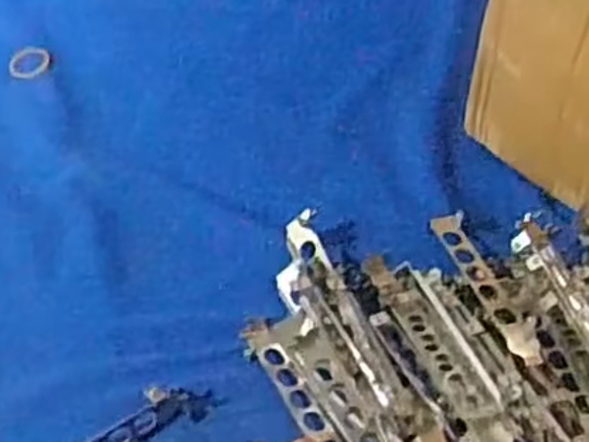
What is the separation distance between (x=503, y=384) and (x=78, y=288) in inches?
9.99

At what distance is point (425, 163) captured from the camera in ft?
1.996

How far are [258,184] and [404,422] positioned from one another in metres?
0.194

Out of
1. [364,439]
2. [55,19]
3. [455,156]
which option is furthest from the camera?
[55,19]

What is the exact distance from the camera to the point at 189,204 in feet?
1.903

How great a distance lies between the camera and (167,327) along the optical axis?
52.5 cm

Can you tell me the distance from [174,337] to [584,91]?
0.898 feet

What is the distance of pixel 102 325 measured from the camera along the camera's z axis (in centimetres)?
52.8

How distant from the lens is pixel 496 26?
546 mm

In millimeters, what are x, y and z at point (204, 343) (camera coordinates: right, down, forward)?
(-50, 70, 516)

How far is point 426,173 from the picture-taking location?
1.972 feet

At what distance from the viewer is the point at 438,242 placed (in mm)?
544

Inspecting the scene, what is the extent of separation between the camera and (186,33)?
2.392 feet

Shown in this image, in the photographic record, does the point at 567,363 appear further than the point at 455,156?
No

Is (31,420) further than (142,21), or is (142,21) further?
(142,21)

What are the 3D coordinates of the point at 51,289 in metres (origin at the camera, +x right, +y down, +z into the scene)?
(-0.142, 0.041, 0.544)

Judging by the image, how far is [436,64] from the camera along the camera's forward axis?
0.684m

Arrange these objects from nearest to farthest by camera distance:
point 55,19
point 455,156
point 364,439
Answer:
point 364,439, point 455,156, point 55,19

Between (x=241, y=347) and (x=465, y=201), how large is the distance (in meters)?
0.181

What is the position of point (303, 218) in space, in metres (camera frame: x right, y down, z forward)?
(0.007, -0.001, 0.544)

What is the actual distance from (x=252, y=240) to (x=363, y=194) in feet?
0.261

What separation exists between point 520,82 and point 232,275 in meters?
0.212
